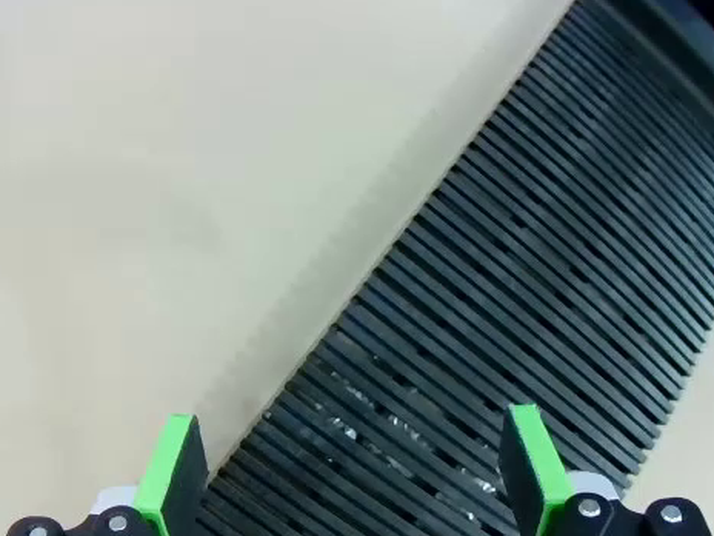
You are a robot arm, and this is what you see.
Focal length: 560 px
Q1. how about the surface at [185, 217], is it farther than 10 cm from the camera
1) No 2) Yes
A1. 2) Yes

Q2. is the camera less than 48 cm away from the long black slotted rack at [543, 254]
1) Yes 2) No
A2. 1) Yes

Q3. Quick sanity check: the surface at [582, 281] more than 10 cm out from the camera?
1) Yes 2) No
A3. 1) Yes

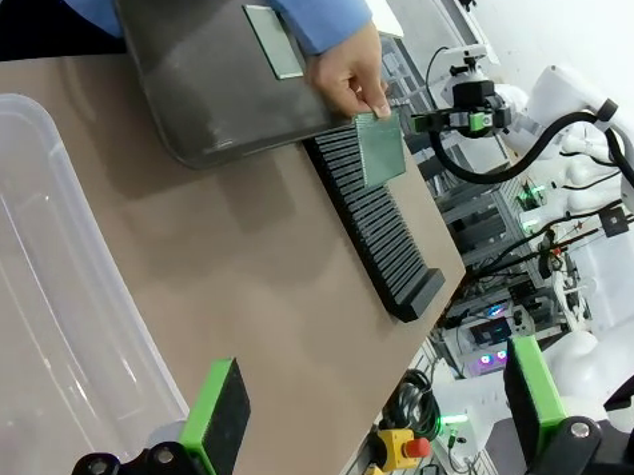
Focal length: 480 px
Q4. how about the surface at [279, 280], is it farther than 30 cm from the camera
1) No 2) Yes
A4. 2) Yes

Q5. is the camera less than 48 cm away from the surface at [383, 394]
1) No 2) Yes
A5. 1) No

Q6. Quick sanity check: the surface at [126, 411] more than 20 cm out from the camera?
1) No 2) Yes
A6. 2) Yes

